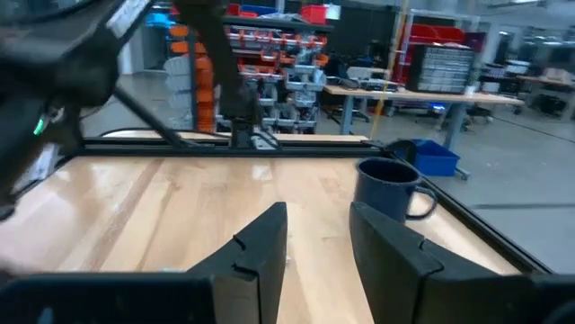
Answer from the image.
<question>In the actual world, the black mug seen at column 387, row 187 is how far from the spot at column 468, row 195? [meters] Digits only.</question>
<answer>2.47</answer>
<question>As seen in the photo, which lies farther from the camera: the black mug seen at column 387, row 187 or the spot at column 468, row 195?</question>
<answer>spot at column 468, row 195</answer>
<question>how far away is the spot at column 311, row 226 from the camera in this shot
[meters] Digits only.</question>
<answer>0.45</answer>
